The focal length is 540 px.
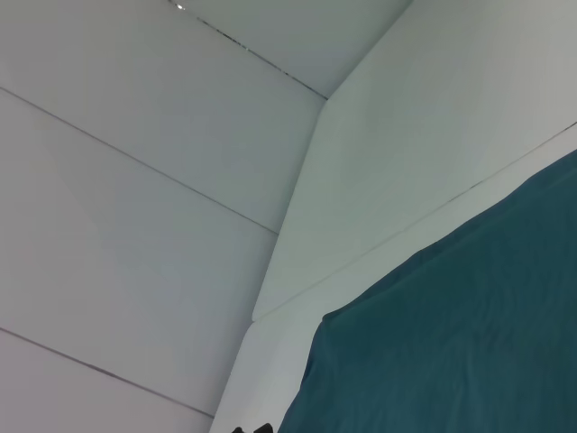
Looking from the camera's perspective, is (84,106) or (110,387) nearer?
(110,387)

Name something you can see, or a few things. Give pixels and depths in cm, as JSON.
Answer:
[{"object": "shirt", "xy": [461, 334], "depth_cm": 44.0}]

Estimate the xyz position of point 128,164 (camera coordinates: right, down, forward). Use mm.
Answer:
(-321, -106, 1064)

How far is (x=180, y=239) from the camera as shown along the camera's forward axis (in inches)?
41.87

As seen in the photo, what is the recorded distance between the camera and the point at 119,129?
3.537 ft

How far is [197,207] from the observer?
110.3 cm

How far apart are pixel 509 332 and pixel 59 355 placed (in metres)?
0.75

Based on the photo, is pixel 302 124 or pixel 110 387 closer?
pixel 110 387

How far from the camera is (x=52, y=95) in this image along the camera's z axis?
3.409ft

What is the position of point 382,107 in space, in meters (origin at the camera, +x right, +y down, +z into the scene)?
(0.149, -0.187, 0.920)

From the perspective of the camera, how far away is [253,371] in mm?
869

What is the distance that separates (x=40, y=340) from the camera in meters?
0.90

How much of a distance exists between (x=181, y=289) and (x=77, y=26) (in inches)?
22.36

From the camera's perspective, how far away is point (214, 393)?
3.244ft

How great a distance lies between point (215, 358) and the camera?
101.3 centimetres

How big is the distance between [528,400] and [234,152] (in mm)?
920

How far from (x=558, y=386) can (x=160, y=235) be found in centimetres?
82.8

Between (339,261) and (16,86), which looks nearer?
(339,261)
